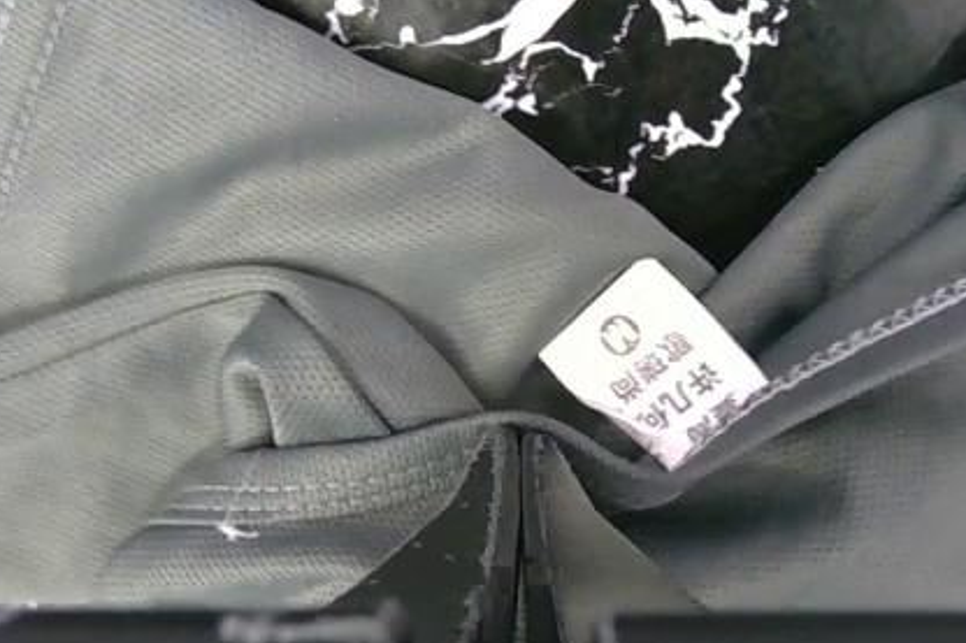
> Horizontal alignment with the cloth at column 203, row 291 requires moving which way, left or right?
left
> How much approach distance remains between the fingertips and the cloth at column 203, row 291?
0.7 inches
